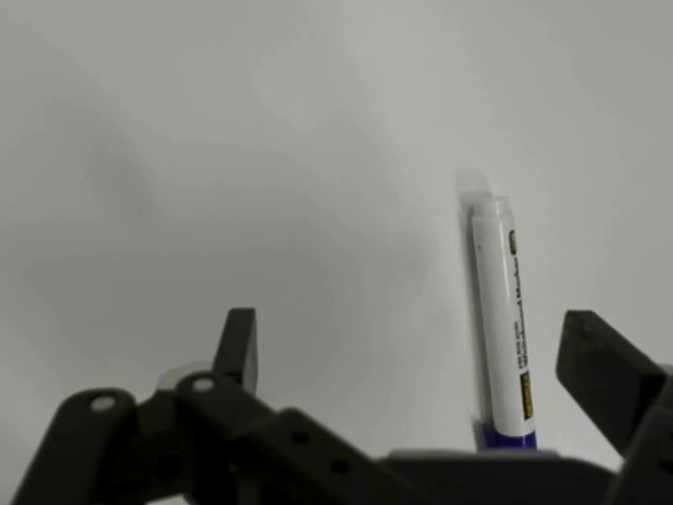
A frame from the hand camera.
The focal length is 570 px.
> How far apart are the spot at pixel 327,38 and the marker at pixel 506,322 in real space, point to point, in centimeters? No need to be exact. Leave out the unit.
13
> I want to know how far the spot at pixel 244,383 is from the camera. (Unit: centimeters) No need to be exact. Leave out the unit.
13
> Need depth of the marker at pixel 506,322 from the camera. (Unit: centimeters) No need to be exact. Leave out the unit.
23
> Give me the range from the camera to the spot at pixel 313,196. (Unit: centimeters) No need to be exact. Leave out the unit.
22
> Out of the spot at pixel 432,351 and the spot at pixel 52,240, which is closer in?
spot at pixel 52,240
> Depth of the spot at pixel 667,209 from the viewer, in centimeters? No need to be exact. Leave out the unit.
24
